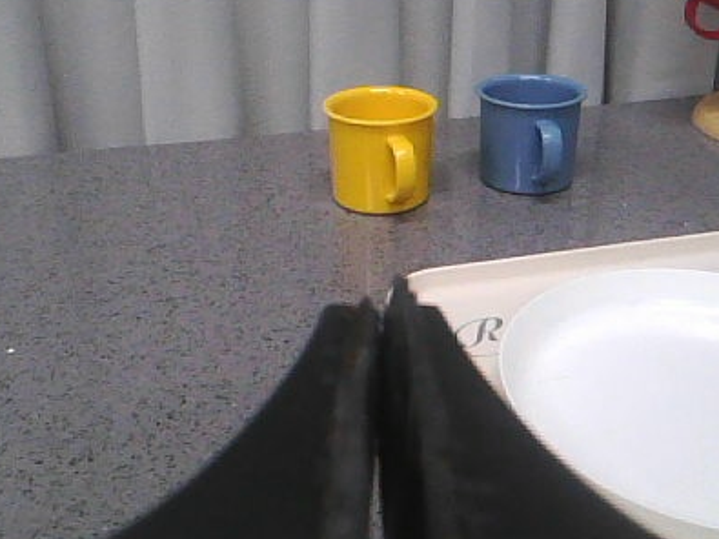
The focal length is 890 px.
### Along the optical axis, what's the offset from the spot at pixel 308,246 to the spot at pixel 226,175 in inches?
Approx. 4.2 inches

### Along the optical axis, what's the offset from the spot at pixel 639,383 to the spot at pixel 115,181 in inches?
Approx. 9.6 inches

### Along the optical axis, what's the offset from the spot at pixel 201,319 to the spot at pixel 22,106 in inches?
Approx. 8.2 inches

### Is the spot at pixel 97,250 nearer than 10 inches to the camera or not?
No

